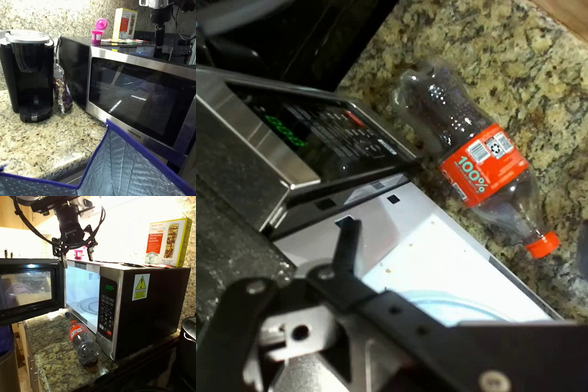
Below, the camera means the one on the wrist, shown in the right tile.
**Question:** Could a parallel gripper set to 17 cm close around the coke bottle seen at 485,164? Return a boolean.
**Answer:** true

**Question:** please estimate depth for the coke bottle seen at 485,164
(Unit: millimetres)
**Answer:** approximately 362 mm

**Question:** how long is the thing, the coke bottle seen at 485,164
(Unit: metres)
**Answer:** approximately 0.22 m

